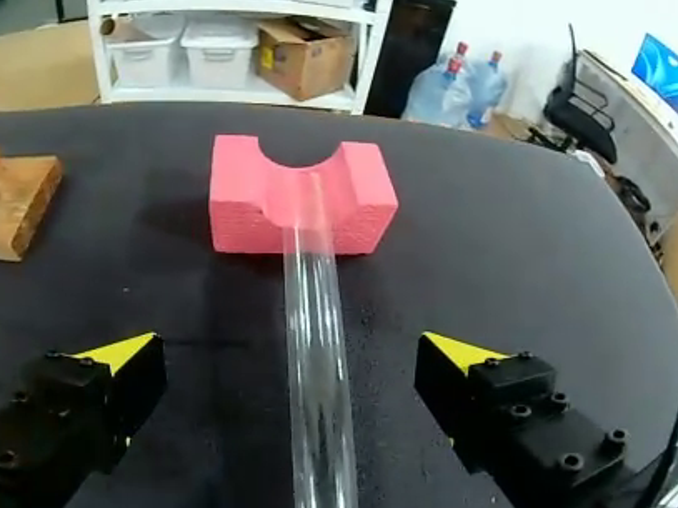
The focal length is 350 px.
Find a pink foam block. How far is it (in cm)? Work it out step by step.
Location: (255, 194)
Opposite edges: (210, 193), (393, 196)
Apparent span = sqrt((393 - 210)^2 + (196 - 193)^2) = 183 px
Actual span ≈ 7.8 cm
Distance from the camera = focal length * actual span / apparent span = 350 * 7.8 / 183 = 14.9 cm
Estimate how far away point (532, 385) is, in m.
0.06
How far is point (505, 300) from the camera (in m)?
0.17
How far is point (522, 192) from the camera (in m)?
0.24
